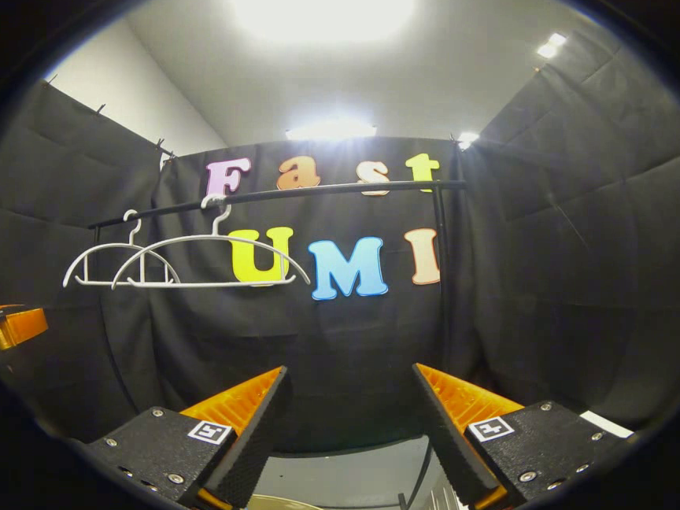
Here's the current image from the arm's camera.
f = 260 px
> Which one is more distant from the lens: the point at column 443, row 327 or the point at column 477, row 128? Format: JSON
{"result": "point at column 477, row 128"}
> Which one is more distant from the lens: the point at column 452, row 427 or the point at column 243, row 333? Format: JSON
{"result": "point at column 243, row 333"}
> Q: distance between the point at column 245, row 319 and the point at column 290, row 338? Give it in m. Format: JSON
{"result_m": 0.226}
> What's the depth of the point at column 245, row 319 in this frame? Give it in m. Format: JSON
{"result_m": 1.058}
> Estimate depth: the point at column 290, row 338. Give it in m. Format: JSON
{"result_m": 1.057}
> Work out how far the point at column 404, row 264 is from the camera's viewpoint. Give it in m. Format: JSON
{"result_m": 1.163}
